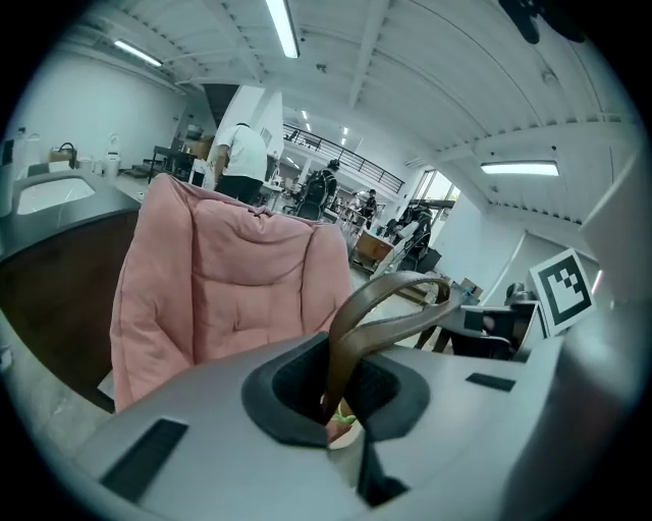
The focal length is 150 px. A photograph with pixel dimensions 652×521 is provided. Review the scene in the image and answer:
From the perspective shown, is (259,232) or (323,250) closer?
(259,232)

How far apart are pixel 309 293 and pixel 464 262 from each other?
4048mm

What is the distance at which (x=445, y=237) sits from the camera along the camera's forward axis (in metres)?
3.657

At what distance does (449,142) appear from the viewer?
69.03 inches

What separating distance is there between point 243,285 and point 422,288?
11.851ft

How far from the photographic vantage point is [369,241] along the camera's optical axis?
2.770 metres

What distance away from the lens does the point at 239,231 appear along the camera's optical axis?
0.369 m

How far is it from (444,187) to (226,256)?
6752 mm

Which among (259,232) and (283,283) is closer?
(259,232)

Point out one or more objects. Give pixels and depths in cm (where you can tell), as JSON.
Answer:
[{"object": "seat", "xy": [224, 274], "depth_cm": 36.6}, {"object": "strap", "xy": [383, 304]}]

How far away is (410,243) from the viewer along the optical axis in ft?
6.945

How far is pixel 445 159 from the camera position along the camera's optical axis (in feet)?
6.600

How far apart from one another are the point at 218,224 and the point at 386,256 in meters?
2.465

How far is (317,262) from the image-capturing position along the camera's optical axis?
534 mm

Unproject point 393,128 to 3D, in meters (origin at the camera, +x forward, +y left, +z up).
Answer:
(2.112, -1.192, 2.326)

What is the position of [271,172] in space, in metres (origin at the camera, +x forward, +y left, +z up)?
(2.627, 1.056, 1.667)

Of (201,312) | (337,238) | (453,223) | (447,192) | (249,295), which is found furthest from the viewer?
(447,192)

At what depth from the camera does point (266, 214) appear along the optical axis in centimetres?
45.8
